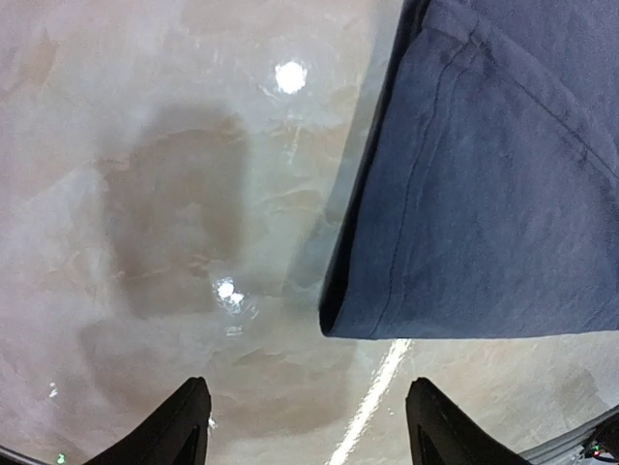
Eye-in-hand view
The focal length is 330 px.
Looking through the camera, point [115, 62] is about 86 mm away.
The depth of point [233, 437] is 144 mm.
From point [482, 94] to point [407, 403] it is 118 mm.
Point [482, 94] sits 112 mm from the camera.
From where the picture was taken, point [575, 145] is about 130 mm away.
From the viewpoint of this photo, point [443, 80] is 107 mm away.
The extra depth of point [554, 214] over point [407, 403] is 45 mm.
A string stretched from point [115, 62] to point [554, 214] would measure 205 mm.
